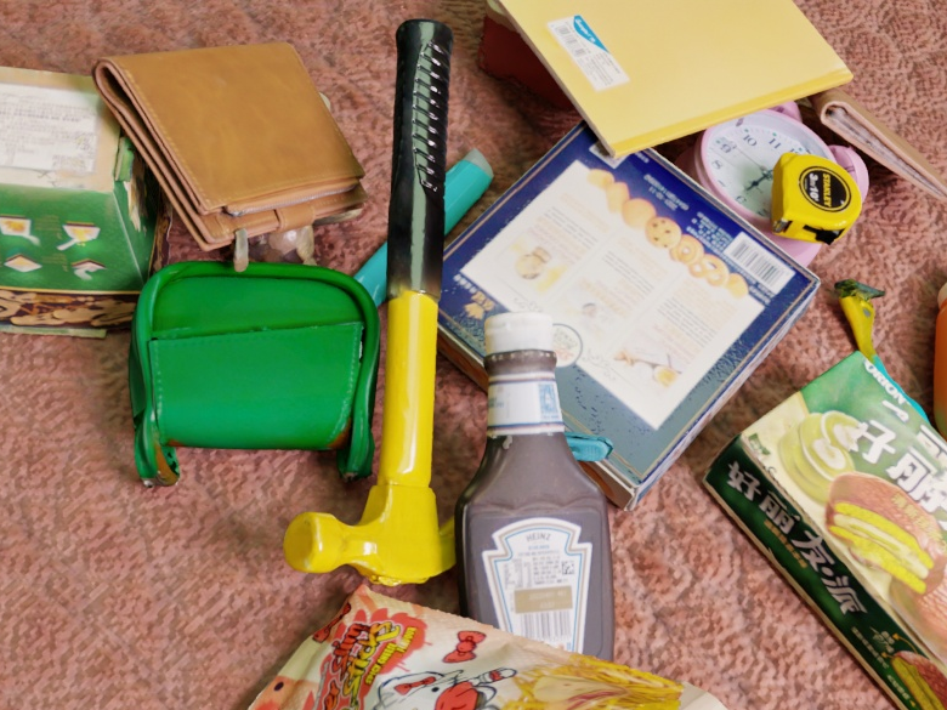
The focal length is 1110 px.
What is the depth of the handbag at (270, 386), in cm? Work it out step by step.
Opposite edges: (128, 369), (378, 369)
Real size across the view ≈ 13.5 cm
Size in the image = 378 - 128 = 250 px
Depth = focal length * real size / size in the image = 1110 * 13.5 / 250 = 59.9 cm
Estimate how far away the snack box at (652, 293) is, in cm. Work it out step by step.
Opposite edges: (495, 199), (727, 401)
Real size across the view ≈ 18.5 cm
Size in the image = sqrt((727 - 495)^2 + (401 - 199)^2) = 308 px
Depth = focal length * real size / size in the image = 1110 * 18.5 / 308 = 66.7 cm
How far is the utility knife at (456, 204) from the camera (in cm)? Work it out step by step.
Opposite edges: (486, 160), (367, 291)
Real size across the view ≈ 11.2 cm
Size in the image = sqrt((486 - 367)^2 + (291 - 160)^2) = 177 px
Depth = focal length * real size / size in the image = 1110 * 11.2 / 177 = 70.2 cm
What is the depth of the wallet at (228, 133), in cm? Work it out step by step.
Opposite edges: (96, 62), (360, 210)
Real size across the view ≈ 16.2 cm
Size in the image = sqrt((360 - 96)^2 + (210 - 62)^2) = 303 px
Depth = focal length * real size / size in the image = 1110 * 16.2 / 303 = 59.3 cm
